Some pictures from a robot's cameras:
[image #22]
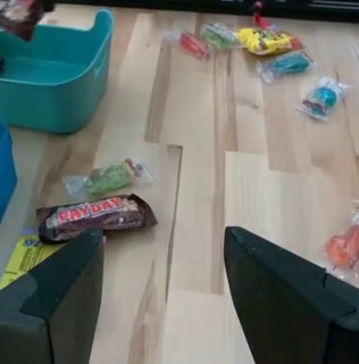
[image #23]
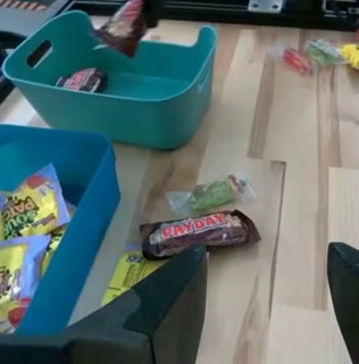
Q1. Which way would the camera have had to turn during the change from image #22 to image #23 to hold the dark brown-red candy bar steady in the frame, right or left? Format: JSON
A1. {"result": "right"}

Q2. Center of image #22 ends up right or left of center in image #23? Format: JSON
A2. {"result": "right"}

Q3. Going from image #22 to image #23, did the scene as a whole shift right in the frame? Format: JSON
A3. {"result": "yes"}

